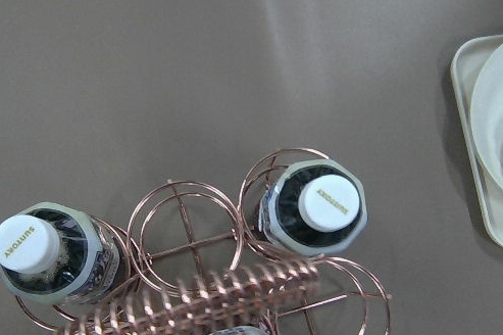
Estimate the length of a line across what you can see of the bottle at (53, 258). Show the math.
True size ≈ 6.1 cm
Endpoints: (40, 301), (69, 209)
Size in the image = √((69 − 40)² + (301 − 209)²) = 96 px
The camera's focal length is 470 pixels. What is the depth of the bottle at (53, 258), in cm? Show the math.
Distance = focal length × true size / size in the image = 470 × 6.1 / 96 = 29.9 cm
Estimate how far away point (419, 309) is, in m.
0.455
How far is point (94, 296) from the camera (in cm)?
37.7
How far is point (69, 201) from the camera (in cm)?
46.1
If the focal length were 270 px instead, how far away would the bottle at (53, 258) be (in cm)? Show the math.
Distance = focal length × true size / size in the image = 270 × 6.1 / 96 = 17.2 cm
